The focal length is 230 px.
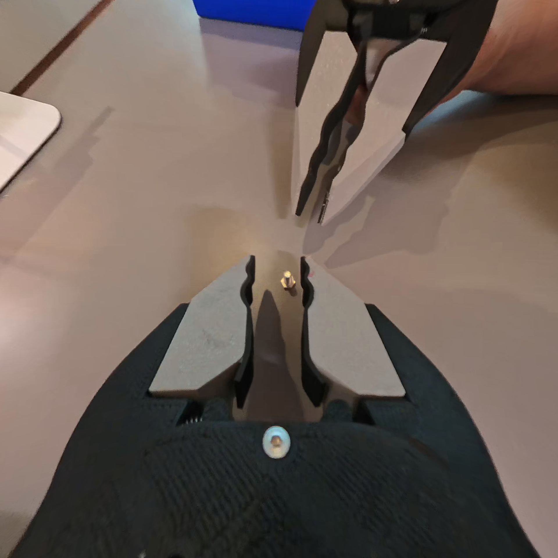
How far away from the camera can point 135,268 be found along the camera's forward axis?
0.629ft

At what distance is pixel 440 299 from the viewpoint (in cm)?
17.1

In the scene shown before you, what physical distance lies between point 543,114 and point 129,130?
0.409m

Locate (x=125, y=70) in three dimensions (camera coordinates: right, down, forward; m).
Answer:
(-0.182, -0.247, 0.278)

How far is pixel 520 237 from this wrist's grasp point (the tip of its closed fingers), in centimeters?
19.3

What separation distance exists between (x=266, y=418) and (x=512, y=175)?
281 millimetres

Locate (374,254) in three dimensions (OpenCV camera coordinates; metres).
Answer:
(0.076, -0.020, 0.185)

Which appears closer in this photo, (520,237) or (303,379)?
(303,379)

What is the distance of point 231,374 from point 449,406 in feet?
0.192

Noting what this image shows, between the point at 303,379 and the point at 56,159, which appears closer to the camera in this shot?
the point at 303,379

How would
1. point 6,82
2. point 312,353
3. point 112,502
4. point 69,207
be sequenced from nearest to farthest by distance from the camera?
point 112,502 < point 312,353 < point 69,207 < point 6,82

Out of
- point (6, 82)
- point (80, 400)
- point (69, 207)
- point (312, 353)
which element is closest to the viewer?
point (312, 353)

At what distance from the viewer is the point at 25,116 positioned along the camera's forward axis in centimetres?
25.4

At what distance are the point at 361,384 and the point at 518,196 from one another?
24.1 cm

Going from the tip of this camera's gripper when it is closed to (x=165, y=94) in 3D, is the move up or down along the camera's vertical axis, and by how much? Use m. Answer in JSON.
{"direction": "up", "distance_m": 0.191}

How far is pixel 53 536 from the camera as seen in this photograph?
4.1 centimetres

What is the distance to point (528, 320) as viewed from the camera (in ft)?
0.535

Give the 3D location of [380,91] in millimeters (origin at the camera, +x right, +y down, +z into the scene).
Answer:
(55, -101, 126)

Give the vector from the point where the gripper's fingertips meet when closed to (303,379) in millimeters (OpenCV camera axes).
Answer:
(9, 48, -73)

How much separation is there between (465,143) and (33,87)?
477mm

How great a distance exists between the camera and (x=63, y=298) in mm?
186

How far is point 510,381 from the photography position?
15.1 cm

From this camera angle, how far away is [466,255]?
18.1cm

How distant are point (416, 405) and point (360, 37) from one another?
186 millimetres

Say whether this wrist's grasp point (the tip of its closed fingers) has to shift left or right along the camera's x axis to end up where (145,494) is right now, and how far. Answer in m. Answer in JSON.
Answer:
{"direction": "left", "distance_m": 0.024}

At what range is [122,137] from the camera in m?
0.242

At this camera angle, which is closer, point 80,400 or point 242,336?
point 242,336
